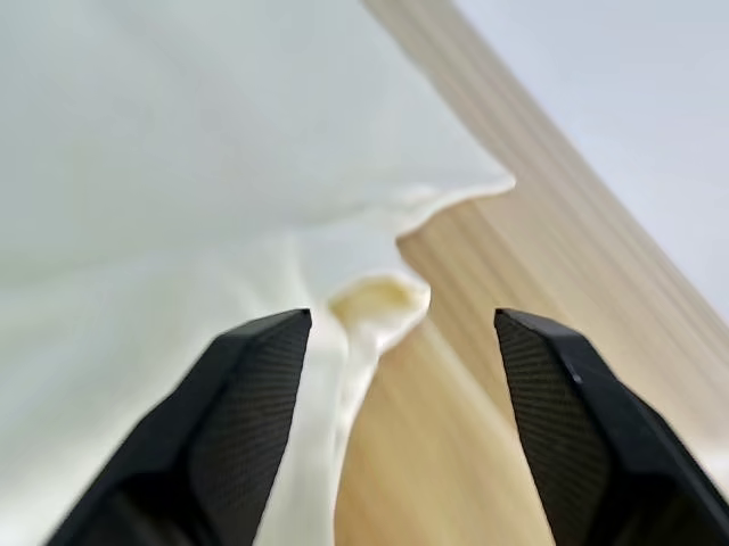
Query: camera to the spot at pixel column 229, row 386 distance pls
Use inches. Format: JSON
Result: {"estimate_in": 2.4}
Query: camera to the spot at pixel column 252, row 347 distance pls
Use inches. Format: JSON
Result: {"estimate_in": 2.8}
Query: camera to the spot at pixel column 81, row 518 distance pls
Use inches. Format: JSON
Result: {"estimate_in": 1.8}
Query: camera to the spot at pixel column 557, row 325 distance pls
Use inches. Format: JSON
Result: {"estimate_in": 3.1}
Query: camera to the spot at pixel column 592, row 412 distance pls
Use inches. Format: JSON
Result: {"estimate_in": 2.3}
Query: camera to the spot at pixel column 576, row 341 distance pls
Use inches. Format: JSON
Result: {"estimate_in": 2.8}
